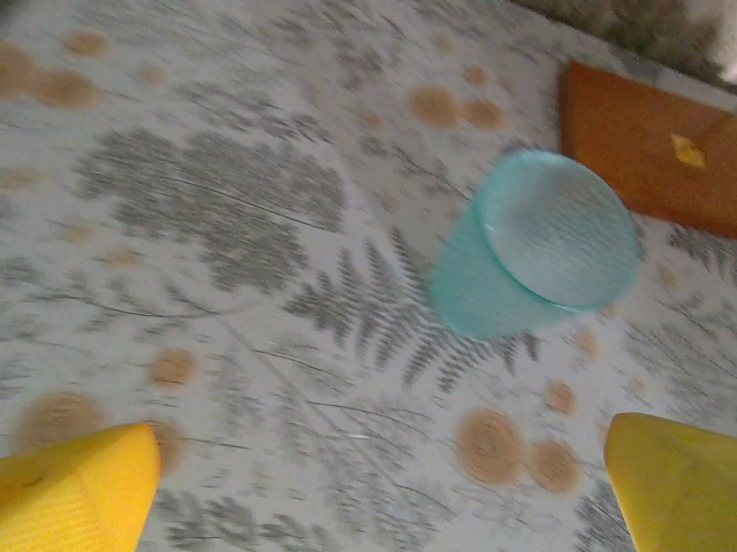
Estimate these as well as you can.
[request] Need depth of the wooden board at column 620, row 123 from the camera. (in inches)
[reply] 13.7 in
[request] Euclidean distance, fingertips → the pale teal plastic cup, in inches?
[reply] 5.7 in
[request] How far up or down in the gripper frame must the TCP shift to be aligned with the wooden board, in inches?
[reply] 1.1 in up
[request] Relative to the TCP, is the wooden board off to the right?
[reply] yes
